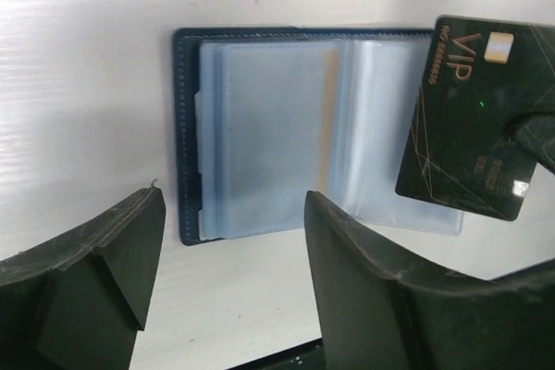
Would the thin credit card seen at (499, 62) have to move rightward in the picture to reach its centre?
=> no
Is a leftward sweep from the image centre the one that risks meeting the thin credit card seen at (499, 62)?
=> no
